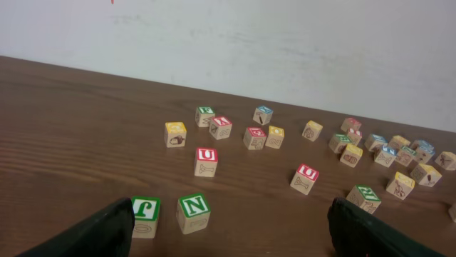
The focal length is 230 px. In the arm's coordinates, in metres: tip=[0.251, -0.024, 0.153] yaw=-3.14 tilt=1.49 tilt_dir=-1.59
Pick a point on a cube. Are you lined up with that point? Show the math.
Cube: pixel (361, 196)
Where the gripper would land, going straight down: below the picture
Error right in the picture ≈ 0.230 m
Error up in the picture ≈ 0.175 m
Picture right, in the arm's axes = (cos(yaw), sin(yaw)) = (cos(-3.14), sin(-3.14)) = (-1.000, -0.002)
Picture up, in the arm's axes = (-sin(yaw), cos(yaw)) = (0.002, -1.000)
Move = error right * picture right + error up * picture up = 0.230 * (-1.000, -0.002) + 0.175 * (0.002, -1.000) = (-0.230, -0.175) m
New position = tip + move = (0.251, -0.024) + (-0.230, -0.175) = (0.021, -0.199) m
Length of the move = sqrt((-0.230)^2 + (-0.175)^2) = 0.289 m
Lined up (within 0.02 m)? 0.289 >= 0.02, so no
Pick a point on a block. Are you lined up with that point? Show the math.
Block: pixel (194, 209)
Where the gripper would land, going straight down: below the picture
Error right in the picture ≈ -0.008 m
Error up in the picture ≈ 0.109 m
Picture right, in the arm's axes = (cos(yaw), sin(yaw)) = (cos(-3.14), sin(-3.14)) = (-1.000, -0.002)
Picture up, in the arm's axes = (-sin(yaw), cos(yaw)) = (0.002, -1.000)
Move = error right * picture right + error up * picture up = -0.008 * (-1.000, -0.002) + 0.109 * (0.002, -1.000) = (0.008, -0.109) m
New position = tip + move = (0.251, -0.024) + (0.008, -0.109) = (0.259, -0.133) m
Length of the move = sqrt(0.008^2 + (-0.109)^2) = 0.109 m
Lined up (within 0.02 m)? 0.109 >= 0.02, so no
